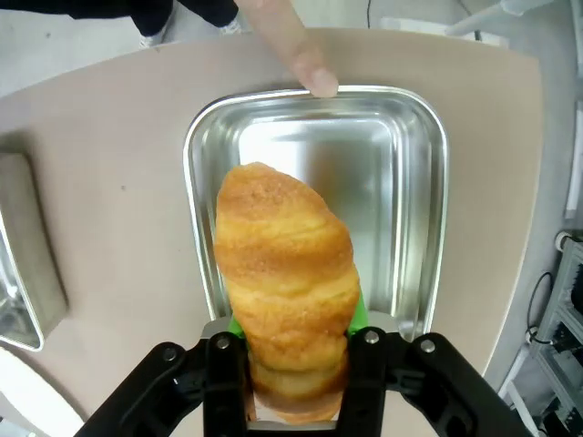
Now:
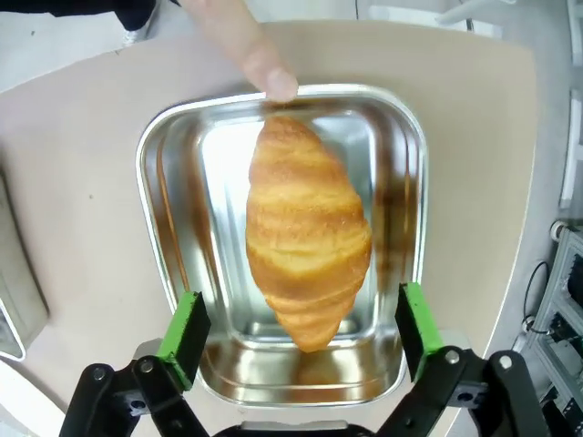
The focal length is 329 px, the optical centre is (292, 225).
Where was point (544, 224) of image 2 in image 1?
[549, 234]
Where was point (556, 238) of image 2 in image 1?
[560, 248]
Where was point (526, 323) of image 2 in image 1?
[530, 334]
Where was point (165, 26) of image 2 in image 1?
[179, 33]
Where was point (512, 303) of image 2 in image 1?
[516, 313]
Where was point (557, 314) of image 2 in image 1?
[561, 324]
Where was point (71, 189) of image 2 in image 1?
[102, 181]
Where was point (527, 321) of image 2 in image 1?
[531, 332]
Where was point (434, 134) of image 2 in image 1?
[451, 137]
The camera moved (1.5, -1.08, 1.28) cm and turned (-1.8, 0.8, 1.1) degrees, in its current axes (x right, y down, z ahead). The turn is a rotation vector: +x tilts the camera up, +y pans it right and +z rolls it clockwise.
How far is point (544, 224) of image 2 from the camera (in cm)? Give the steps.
Match in image 1: (549, 234)
Lens distortion: too large to triangulate
Depth ~ 106.4 cm
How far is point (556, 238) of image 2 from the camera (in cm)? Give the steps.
Match in image 1: (560, 248)
Lens distortion: too large to triangulate
Depth ~ 105.1 cm
